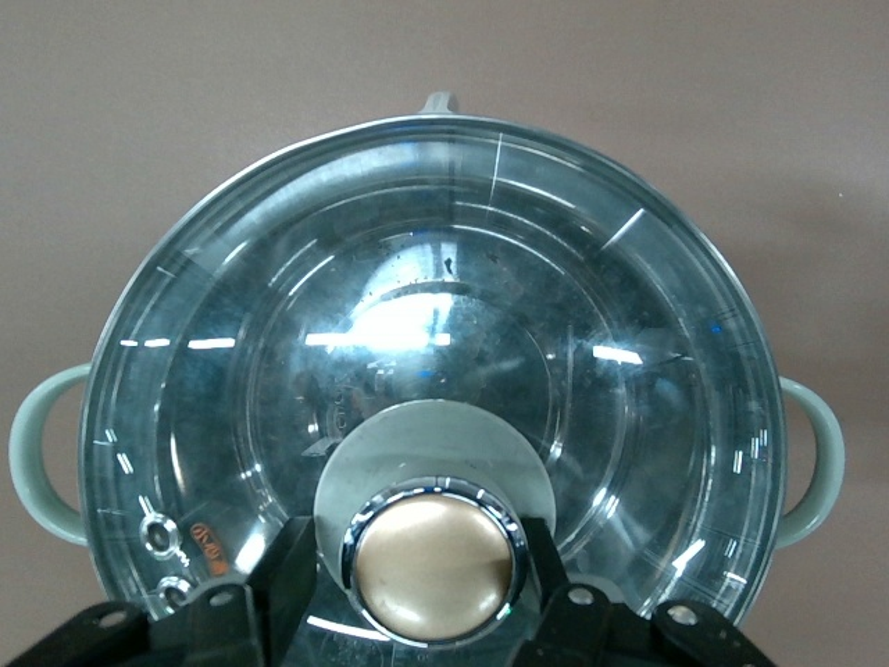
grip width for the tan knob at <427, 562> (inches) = 1.5
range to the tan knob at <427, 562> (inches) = 5.2
